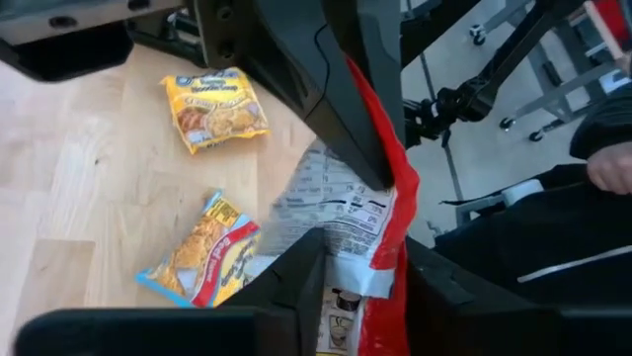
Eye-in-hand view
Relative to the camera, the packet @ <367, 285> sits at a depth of 3.6 inches.
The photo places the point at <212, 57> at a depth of 4.5 inches.
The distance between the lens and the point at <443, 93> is 28.9 inches.
